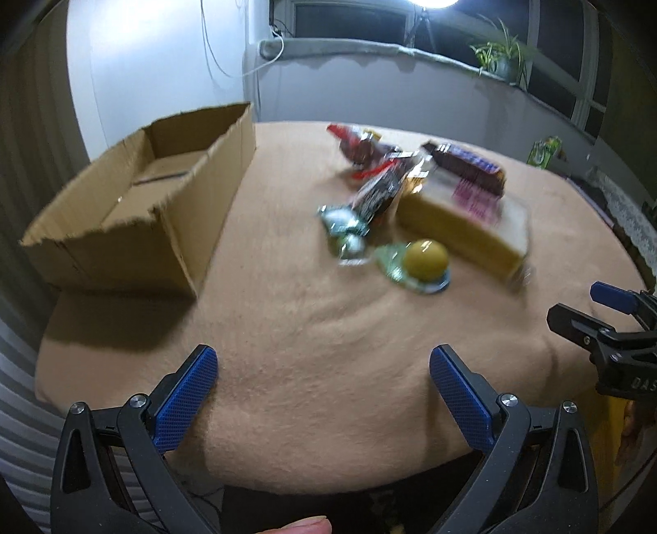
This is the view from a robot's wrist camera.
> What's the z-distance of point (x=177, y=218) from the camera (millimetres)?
106
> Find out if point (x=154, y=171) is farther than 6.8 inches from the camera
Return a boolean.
True
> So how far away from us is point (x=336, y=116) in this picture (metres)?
0.699
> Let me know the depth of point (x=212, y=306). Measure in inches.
5.3
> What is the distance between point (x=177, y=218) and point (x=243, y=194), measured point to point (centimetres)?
11.6
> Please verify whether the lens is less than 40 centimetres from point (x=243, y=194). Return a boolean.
True
